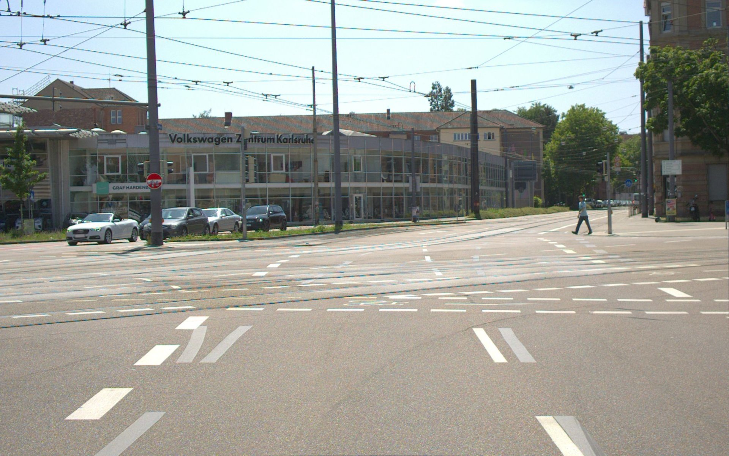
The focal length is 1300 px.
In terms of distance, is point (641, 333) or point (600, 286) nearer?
point (641, 333)

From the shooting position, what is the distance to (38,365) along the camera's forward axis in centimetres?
1227

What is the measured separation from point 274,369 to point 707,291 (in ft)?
34.0

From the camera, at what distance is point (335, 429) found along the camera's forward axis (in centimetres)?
889

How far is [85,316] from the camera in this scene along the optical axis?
54.9 feet

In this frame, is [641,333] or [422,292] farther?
[422,292]

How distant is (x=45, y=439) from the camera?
8.65 metres

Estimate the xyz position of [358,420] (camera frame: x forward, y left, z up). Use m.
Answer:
(9.40, 0.02, -1.41)

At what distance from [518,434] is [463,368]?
3235 mm

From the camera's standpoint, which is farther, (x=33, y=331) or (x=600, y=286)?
(x=600, y=286)

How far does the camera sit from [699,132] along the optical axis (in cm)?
7686

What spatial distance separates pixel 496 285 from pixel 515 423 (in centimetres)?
1216

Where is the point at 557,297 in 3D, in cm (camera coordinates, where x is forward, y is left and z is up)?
(1912, -288, -108)

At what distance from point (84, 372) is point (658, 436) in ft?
17.9

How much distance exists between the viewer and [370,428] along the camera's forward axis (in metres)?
8.99

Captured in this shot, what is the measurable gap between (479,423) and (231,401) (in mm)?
2131

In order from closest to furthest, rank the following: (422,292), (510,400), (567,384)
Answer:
(510,400) → (567,384) → (422,292)

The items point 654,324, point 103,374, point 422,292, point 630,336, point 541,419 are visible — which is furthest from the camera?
point 422,292

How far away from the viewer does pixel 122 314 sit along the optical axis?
55.6 ft

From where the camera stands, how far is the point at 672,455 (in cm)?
808

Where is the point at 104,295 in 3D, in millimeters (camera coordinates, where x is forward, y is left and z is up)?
(20735, 4108, -1133)

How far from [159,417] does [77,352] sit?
158 inches

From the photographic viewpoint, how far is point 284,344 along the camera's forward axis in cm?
1378
